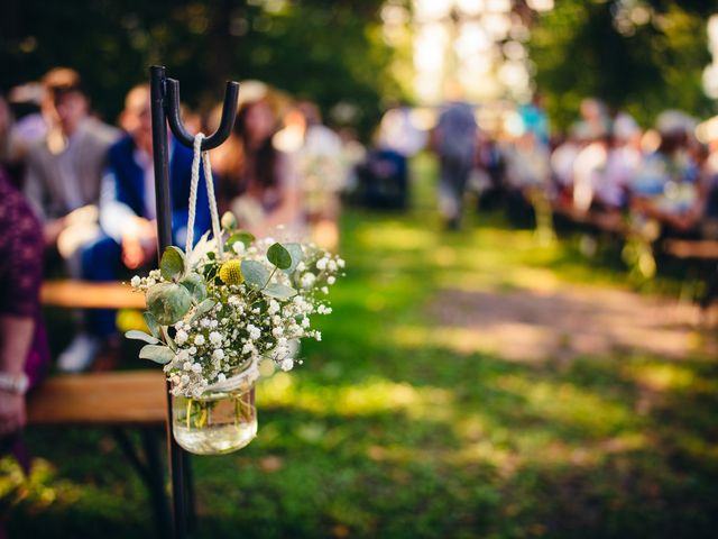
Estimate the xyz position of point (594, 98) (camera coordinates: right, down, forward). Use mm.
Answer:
(3371, -2454, 9242)

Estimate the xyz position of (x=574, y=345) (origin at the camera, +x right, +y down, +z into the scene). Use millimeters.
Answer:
(1885, 661, 5625)

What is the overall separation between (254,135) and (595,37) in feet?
17.5

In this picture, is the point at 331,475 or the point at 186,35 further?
the point at 186,35

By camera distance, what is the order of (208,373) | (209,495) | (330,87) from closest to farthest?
(208,373) → (209,495) → (330,87)

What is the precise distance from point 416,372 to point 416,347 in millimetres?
566

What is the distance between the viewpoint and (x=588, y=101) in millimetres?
9133

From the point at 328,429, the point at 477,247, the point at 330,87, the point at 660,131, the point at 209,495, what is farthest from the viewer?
the point at 330,87

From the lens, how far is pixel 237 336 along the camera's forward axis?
1.43m

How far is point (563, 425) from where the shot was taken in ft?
13.4

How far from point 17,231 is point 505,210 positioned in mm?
12949

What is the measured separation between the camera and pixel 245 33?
9203 mm

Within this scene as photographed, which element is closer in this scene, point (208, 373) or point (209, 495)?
point (208, 373)

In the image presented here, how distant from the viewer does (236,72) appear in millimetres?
9141

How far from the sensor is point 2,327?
7.22 ft

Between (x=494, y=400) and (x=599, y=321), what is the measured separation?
236 centimetres

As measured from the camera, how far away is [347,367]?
4895 mm

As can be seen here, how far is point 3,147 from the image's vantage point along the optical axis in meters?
4.53

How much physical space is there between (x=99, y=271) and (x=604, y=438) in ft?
11.6

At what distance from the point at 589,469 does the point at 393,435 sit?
3.69ft

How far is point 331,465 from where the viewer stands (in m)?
3.55

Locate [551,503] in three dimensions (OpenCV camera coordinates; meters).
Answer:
(0.97, 1.18, 3.25)
